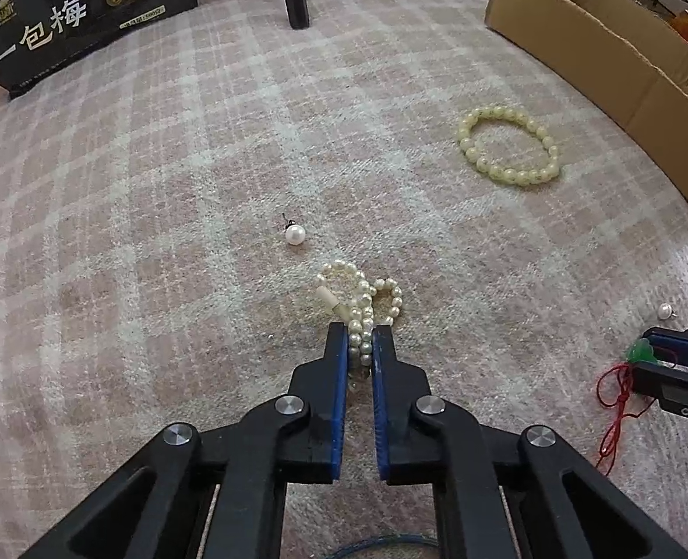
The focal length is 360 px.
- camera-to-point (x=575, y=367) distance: 0.129 m
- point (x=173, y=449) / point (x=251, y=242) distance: 0.100 m
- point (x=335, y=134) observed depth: 0.174 m
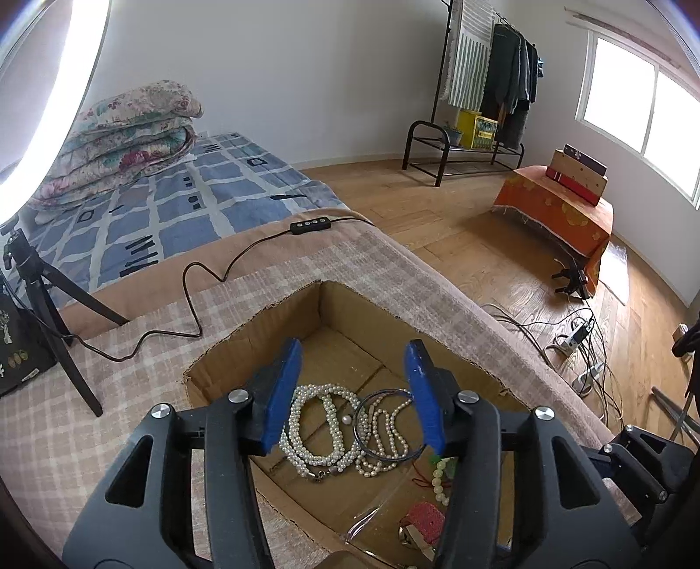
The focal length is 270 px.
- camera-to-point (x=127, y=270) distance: 0.345 m
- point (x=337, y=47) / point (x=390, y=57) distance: 0.416 m
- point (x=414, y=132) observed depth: 1.721 m
